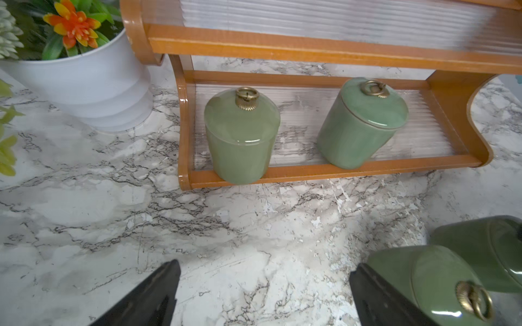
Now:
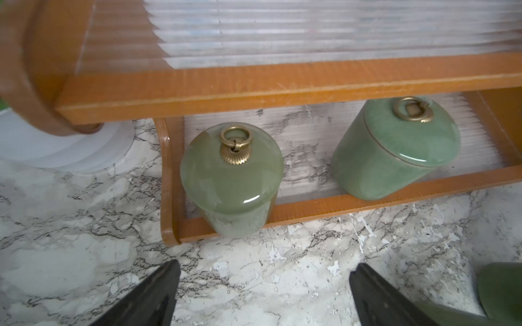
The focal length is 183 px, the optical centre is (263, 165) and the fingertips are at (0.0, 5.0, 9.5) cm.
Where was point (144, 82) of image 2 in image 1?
[199, 32]
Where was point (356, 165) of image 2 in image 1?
[335, 134]
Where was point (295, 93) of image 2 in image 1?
[292, 51]
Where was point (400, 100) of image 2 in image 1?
[366, 83]
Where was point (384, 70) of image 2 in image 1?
[348, 46]
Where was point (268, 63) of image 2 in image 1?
[275, 34]
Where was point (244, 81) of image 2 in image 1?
[261, 40]
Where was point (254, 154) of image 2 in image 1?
[259, 107]
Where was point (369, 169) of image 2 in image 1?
[344, 135]
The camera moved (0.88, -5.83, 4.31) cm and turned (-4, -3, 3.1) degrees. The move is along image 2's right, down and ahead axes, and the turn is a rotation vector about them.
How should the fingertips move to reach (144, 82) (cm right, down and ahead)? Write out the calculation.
In image 1: (199, 32)
Lens distortion: small, but non-square pixels can throw off triangulation
Depth by eye ≈ 7.8 cm
Right of the camera = (x - centre x) * depth / focal length = (144 - 263) * 7.8 / 183 = -5.1 cm
Down from the camera = (y - centre y) * depth / focal length = (82 - 165) * 7.8 / 183 = -3.5 cm
Offset = (right, down, depth) - fingertips = (-5.1, -3.5, 7.8) - (0.0, 5.0, 9.5) = (-5.1, -8.5, -1.7) cm
Would the fingertips close on that exact spot? no
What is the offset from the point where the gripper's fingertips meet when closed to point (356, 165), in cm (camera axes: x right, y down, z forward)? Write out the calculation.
In image 1: (335, 134)
Lens distortion: small
Without the rotation = (335, 134) rotated by (4, 3, -3.1) degrees = (345, 116)
Shift in y = 116 - 165 = -49 px
Pixels from centre = 116 - 165 = -49 px
Depth = (focal length * move down - pixels from centre * move ahead) / shift = (183 * (-5.83) - (-49) * 4.31) / (-49) = (-1066.89 - (-211.19)) / (-49) = -855.7 / (-49) = 17.5 cm
Right of the camera = (x - centre x) * depth / focal length = (356 - 263) * 17.5 / 183 = 8.9 cm
Down from the camera = (y - centre y) * depth / focal length = (165 - 165) * 17.5 / 183 = 0.0 cm
Offset = (right, down, depth) - fingertips = (8.9, 0.0, 17.5) - (0.0, 5.0, 9.5) = (8.9, -5.0, 8.0) cm
Would the fingertips close on that exact spot? no
